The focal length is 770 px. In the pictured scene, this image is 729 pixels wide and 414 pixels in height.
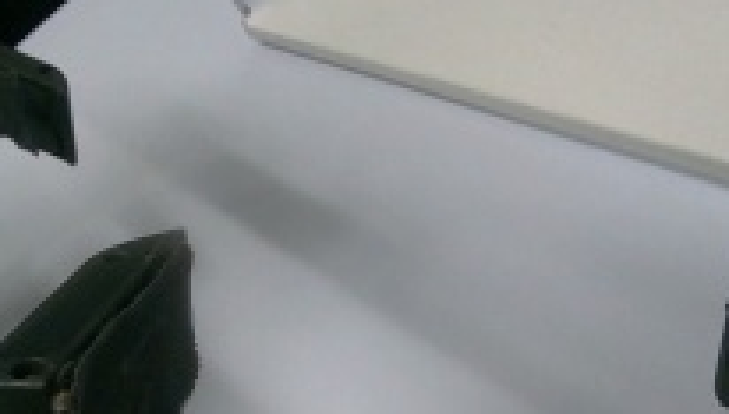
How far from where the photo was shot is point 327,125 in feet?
1.057

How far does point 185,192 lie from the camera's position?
339 mm

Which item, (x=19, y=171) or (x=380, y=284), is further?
(x=19, y=171)

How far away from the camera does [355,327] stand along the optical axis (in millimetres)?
250

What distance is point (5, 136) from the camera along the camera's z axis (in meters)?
0.206

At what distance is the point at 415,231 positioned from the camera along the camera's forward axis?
0.264 meters

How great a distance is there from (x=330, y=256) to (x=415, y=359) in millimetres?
59

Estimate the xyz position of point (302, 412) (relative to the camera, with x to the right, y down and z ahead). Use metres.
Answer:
(-0.019, 0.064, 0.237)

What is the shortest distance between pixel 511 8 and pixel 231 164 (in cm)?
13.3

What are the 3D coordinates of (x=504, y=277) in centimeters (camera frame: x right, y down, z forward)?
(4.3, 2.2, 23.5)

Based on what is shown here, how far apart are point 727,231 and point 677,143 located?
1.17 inches

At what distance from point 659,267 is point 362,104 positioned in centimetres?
14.8

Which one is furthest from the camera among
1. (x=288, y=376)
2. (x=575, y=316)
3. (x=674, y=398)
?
(x=288, y=376)

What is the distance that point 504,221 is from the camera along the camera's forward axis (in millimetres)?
249

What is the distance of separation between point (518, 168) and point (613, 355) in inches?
3.12

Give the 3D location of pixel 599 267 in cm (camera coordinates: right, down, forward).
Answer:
(6.9, 1.8, 22.2)

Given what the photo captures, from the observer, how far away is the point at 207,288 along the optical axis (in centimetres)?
29.4

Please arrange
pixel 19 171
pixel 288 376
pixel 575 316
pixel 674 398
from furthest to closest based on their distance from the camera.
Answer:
pixel 19 171
pixel 288 376
pixel 575 316
pixel 674 398

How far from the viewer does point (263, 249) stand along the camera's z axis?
293 mm

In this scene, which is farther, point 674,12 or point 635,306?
point 674,12

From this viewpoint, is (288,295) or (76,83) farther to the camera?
(76,83)

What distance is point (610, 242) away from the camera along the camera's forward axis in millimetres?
226

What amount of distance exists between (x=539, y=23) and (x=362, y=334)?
0.132 m
